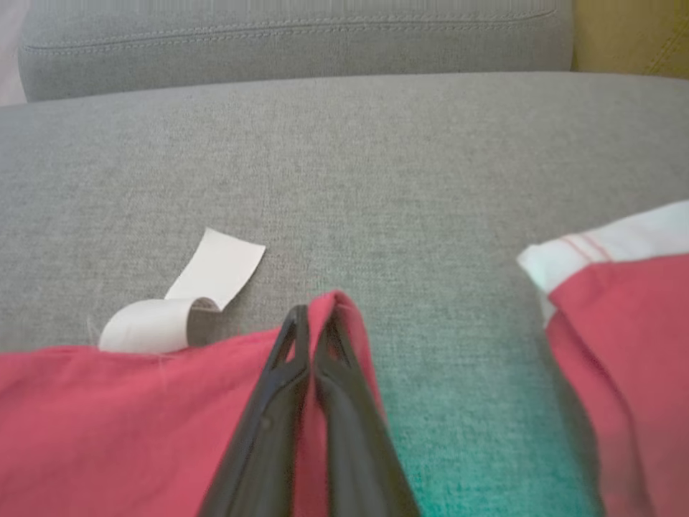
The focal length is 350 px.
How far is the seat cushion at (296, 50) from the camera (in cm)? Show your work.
Physical size ≈ 50.5 cm
Opposite edges: (19, 50), (571, 50)
Apparent size = 571 - 19 = 552 px
Depth = focal length · physical size / apparent size = 350 · 50.5 / 552 = 32.0 cm
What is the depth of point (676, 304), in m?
0.073
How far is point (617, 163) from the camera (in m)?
0.151
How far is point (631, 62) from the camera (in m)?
0.288
